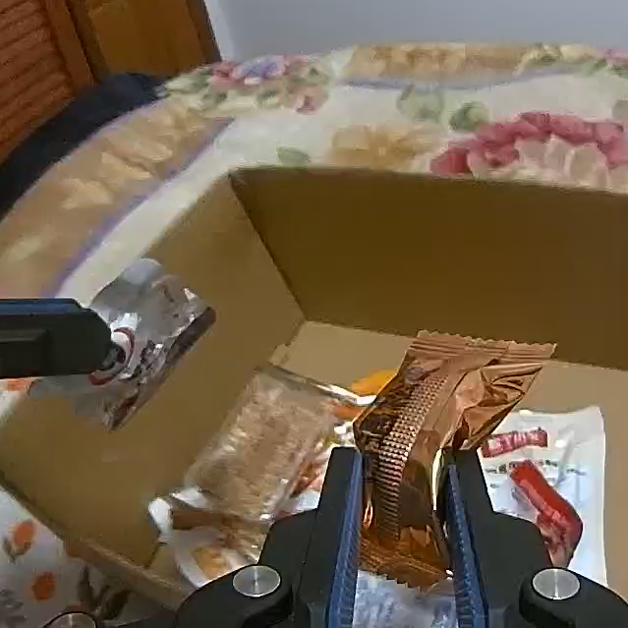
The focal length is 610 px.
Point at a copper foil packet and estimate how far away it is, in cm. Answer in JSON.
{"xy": [452, 389], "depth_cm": 12.8}
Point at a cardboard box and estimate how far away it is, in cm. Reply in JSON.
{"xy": [320, 269], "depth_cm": 40.0}
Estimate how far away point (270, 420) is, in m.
0.32
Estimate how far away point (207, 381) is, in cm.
35.6
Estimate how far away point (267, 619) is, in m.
0.07
